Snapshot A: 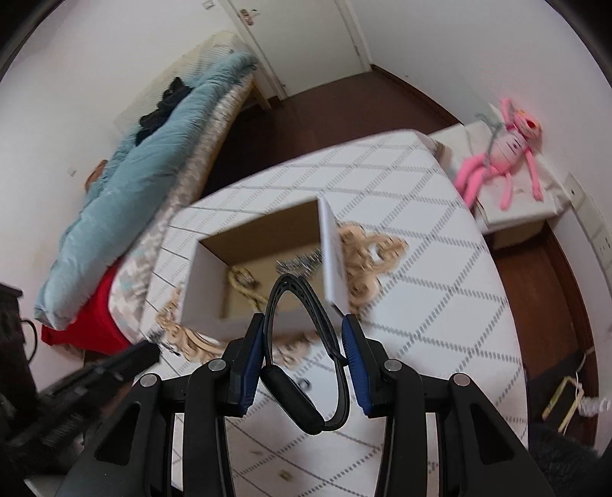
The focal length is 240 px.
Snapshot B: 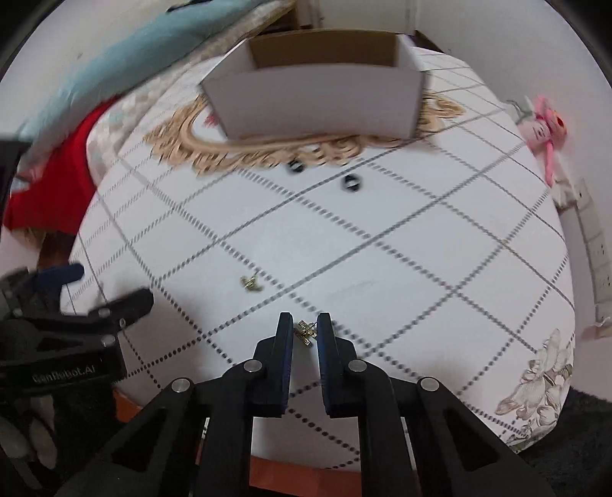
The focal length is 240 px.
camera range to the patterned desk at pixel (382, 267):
13.9 centimetres
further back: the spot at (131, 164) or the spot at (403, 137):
the spot at (131, 164)
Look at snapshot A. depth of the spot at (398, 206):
27.9 centimetres
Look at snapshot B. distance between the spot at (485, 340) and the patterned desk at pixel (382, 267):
8.7 centimetres
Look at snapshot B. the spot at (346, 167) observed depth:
16.9 centimetres
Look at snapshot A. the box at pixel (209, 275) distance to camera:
29.5 centimetres
